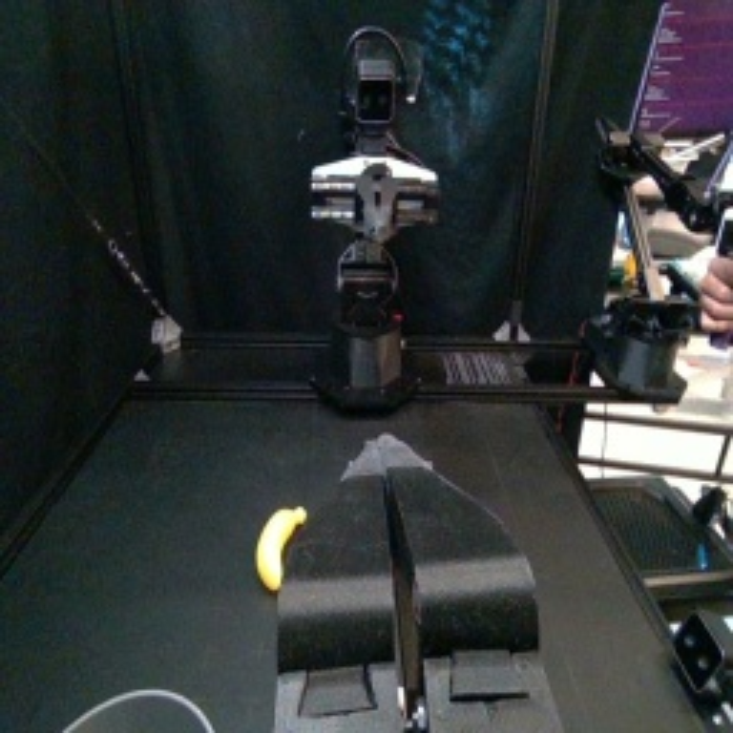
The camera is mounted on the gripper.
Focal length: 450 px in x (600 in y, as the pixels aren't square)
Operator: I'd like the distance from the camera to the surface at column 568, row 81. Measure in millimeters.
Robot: 907 mm
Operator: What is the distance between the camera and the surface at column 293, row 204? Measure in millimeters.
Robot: 984 mm
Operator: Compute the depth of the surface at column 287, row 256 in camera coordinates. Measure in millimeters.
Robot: 1016 mm
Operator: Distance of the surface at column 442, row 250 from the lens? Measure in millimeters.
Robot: 1005 mm
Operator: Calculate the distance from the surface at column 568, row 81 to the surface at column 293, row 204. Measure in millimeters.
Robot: 602 mm
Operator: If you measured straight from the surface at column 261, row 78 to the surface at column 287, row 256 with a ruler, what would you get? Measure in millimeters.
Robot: 277 mm
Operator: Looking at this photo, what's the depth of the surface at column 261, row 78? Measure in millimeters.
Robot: 910 mm
